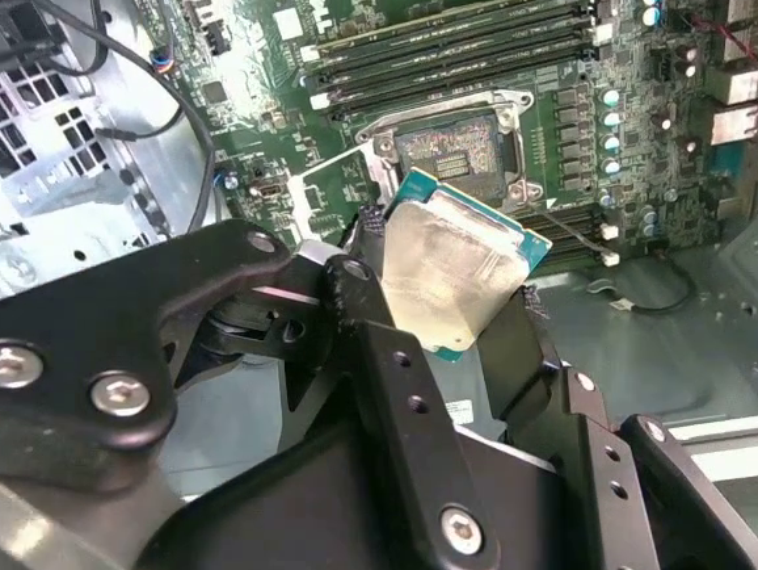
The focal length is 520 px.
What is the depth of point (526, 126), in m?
0.297
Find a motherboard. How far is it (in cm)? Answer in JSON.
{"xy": [592, 112], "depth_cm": 29.2}
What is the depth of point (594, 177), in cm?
31.4
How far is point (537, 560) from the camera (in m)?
0.071
